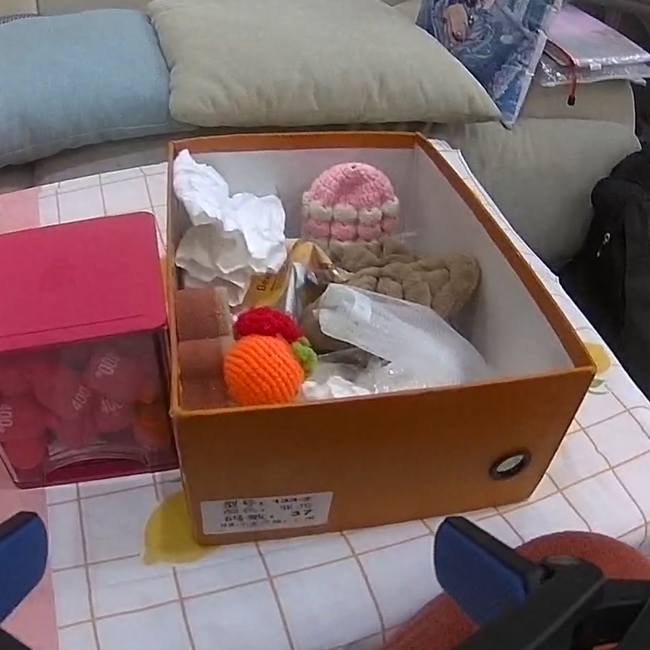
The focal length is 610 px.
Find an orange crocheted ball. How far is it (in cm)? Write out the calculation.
Location: (262, 373)
Edges: (223, 371), (303, 371)
Size in the image = 303 - 223 = 80 px
Actual size ≈ 4.1 cm
Distance = focal length · actual size / size in the image = 610 · 4.1 / 80 = 31.3 cm
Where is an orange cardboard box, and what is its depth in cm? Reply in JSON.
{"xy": [303, 467], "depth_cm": 29.0}
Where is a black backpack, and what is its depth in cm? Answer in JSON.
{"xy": [635, 274], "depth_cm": 77.9}
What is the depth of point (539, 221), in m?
0.890
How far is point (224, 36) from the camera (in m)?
0.716
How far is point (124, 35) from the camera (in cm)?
75.4
